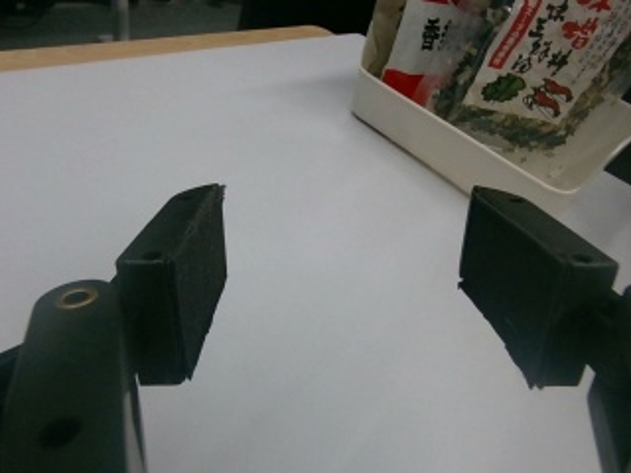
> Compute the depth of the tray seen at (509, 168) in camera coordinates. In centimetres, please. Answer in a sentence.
The photo places the tray seen at (509, 168) at a depth of 33.2 centimeters.
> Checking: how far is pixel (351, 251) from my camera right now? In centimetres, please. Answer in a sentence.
Relative to the camera, pixel (351, 251) sits at a depth of 28.6 centimeters.
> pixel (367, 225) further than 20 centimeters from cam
yep
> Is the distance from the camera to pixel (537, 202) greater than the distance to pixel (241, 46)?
nope
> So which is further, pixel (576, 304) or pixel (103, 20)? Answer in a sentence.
Between pixel (103, 20) and pixel (576, 304), the one that lies farther from the camera is pixel (103, 20).
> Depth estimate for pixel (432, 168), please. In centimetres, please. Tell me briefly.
From the lens, pixel (432, 168) is about 38.9 centimeters away.
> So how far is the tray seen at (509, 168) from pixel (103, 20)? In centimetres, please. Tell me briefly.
The tray seen at (509, 168) and pixel (103, 20) are 219.9 centimeters apart.
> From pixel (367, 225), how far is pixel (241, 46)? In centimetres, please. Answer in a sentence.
The direct distance between pixel (367, 225) and pixel (241, 46) works out to 30.2 centimeters.
